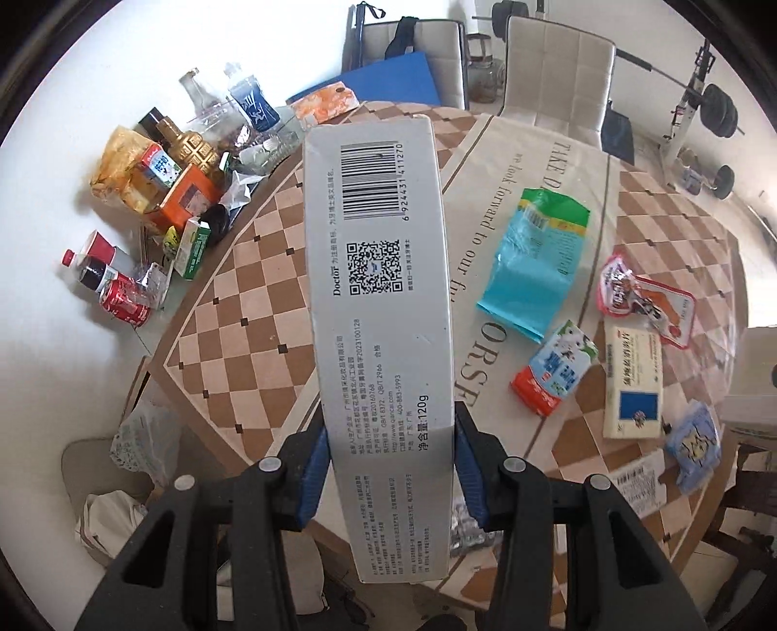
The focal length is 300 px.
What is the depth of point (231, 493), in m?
0.064
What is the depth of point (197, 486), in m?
0.060
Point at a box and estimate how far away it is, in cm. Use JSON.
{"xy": [373, 200], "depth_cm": 8.9}
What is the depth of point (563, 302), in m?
0.290
